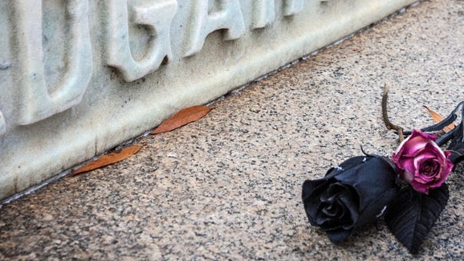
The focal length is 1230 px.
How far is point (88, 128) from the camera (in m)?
0.90
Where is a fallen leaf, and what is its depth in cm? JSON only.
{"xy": [108, 159], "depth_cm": 90.0}
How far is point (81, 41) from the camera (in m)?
0.86
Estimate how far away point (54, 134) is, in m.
0.88
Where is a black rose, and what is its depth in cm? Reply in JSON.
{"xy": [350, 195], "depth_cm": 80.3}
